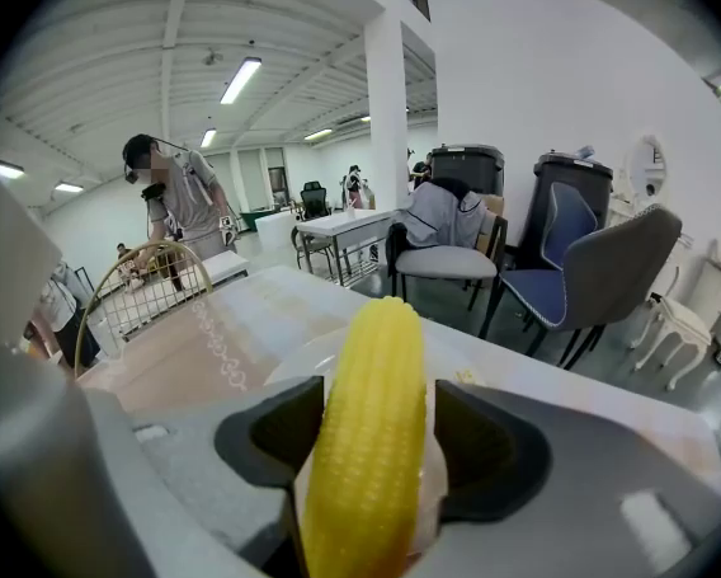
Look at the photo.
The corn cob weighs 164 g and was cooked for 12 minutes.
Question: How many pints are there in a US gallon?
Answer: 8 pints

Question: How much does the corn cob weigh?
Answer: 164 g

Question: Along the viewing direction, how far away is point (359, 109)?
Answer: It's 134.5 inches away.

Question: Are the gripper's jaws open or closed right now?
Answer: Partly open, around the corn

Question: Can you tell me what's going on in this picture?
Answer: A gripper is around a yellow corn cob over a table, in a large white room with chairs, dark bins and several people in the background.

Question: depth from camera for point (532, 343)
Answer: 19.5 inches.

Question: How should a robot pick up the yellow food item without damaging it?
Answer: Grip it gently but firmly around the middle so the kernels aren't crushed.

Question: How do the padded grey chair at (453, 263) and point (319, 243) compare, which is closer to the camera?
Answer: the padded grey chair at (453, 263)

